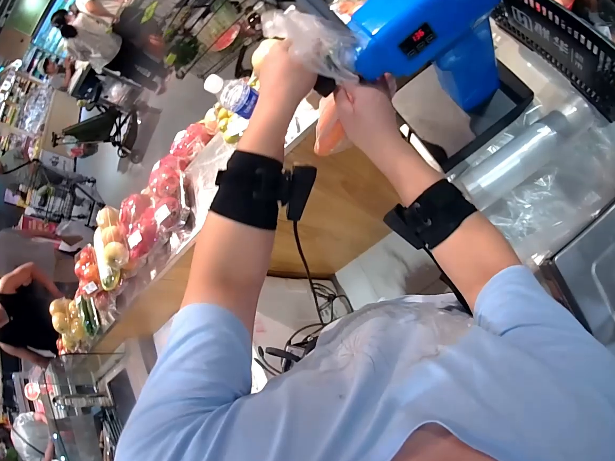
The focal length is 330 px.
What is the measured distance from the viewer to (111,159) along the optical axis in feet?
13.158

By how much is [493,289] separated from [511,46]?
612 millimetres

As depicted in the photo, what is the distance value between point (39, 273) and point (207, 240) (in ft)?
6.902

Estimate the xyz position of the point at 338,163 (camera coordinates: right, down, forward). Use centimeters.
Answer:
(8.1, -17.8, 85.4)

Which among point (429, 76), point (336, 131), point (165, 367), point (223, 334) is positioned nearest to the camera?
point (165, 367)

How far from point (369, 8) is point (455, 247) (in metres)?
0.329

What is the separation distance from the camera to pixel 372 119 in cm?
39.4

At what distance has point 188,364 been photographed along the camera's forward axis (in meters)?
0.252

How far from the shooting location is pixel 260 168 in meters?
0.354

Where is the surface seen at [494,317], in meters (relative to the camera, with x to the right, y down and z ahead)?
(0.196, 0.096, 0.299)

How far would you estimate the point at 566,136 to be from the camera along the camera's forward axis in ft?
1.436

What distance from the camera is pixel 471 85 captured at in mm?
475

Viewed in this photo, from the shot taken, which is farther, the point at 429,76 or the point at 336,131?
the point at 429,76

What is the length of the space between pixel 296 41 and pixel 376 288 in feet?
4.433

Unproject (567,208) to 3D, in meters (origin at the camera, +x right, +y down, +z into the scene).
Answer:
(0.451, -0.028, 0.437)

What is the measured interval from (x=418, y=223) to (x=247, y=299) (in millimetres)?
234

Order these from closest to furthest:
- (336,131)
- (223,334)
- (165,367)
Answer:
(165,367) < (223,334) < (336,131)

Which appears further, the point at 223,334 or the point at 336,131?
the point at 336,131

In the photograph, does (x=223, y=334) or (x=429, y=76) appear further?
(x=429, y=76)

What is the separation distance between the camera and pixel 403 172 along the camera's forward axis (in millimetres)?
398

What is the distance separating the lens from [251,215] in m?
0.359

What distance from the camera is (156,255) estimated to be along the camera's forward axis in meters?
0.926

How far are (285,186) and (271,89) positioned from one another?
0.117m
